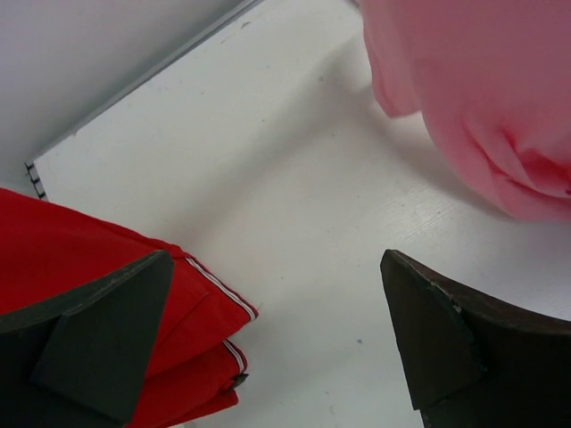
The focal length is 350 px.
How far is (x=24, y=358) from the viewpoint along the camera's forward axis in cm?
6.7

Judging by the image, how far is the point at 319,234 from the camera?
0.458m

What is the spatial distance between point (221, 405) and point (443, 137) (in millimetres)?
357

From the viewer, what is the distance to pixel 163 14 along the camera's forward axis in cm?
51.5

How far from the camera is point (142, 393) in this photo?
251 millimetres

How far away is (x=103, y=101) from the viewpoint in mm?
588

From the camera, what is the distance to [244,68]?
51.0cm

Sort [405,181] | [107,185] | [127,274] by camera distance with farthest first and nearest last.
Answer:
[107,185]
[405,181]
[127,274]

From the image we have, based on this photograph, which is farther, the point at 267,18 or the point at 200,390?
the point at 267,18

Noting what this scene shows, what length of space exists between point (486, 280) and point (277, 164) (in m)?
0.298

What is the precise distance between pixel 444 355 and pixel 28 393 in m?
0.095

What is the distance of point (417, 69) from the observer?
293 mm

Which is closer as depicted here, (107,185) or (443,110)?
(443,110)

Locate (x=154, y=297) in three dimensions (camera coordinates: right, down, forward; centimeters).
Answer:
(-5.1, 3.0, 13.2)

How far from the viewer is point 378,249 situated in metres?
0.440

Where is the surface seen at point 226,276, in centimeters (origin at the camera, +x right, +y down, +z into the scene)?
(-8.5, 8.0, 48.1)

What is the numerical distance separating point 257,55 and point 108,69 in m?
0.242

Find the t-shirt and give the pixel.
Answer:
(482, 98)
